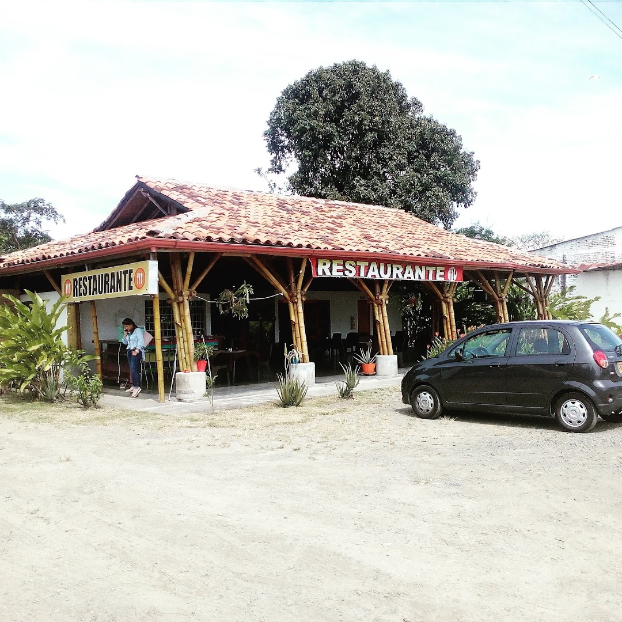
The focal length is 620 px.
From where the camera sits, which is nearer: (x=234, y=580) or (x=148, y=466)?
(x=234, y=580)

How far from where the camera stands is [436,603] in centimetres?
349

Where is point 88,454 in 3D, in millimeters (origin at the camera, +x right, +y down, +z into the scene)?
(-2645, 1708, 7426)

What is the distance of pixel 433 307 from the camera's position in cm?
2039

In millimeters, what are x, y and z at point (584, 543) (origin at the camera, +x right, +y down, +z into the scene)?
(1893, 1607, 4320)

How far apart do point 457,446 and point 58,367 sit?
334 inches

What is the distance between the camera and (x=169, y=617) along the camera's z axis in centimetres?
339

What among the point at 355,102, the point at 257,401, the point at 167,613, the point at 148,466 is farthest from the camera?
the point at 355,102

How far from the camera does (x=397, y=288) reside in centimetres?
2034

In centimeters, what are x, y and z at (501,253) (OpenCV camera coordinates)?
(574, -174, 1883)

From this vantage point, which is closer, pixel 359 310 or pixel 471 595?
pixel 471 595

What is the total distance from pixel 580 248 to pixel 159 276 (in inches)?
1083

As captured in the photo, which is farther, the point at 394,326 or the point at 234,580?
the point at 394,326

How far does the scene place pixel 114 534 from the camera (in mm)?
4668

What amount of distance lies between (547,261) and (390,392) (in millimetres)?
10011

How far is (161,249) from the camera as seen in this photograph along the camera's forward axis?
1065 centimetres

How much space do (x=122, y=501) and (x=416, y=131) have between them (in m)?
25.1

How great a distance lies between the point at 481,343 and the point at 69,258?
8.30 m

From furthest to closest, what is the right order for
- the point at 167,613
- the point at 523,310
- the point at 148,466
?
the point at 523,310
the point at 148,466
the point at 167,613

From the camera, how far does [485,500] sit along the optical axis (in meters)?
5.30

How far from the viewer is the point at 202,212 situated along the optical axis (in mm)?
13133

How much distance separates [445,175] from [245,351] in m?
17.1

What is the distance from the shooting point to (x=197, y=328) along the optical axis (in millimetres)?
16688
